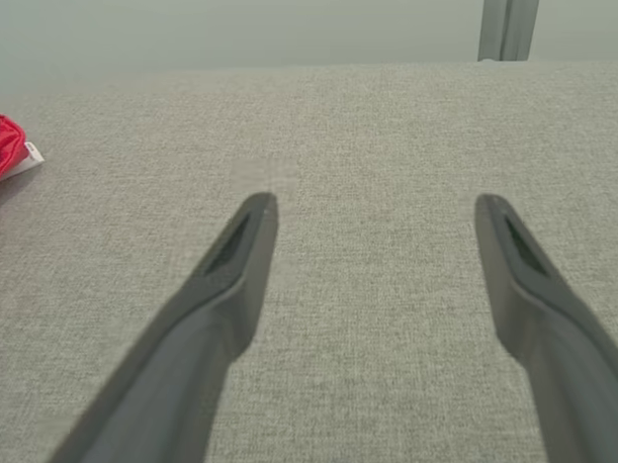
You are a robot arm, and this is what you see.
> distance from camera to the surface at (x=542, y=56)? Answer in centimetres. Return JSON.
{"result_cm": 65.6}
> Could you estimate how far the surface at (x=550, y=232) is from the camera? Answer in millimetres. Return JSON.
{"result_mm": 223}
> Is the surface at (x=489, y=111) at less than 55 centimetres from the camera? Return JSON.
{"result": true}
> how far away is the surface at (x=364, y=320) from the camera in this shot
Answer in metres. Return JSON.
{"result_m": 0.201}
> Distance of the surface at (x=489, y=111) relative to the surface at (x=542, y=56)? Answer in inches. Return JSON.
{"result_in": 17.5}
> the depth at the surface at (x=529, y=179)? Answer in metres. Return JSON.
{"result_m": 0.251}
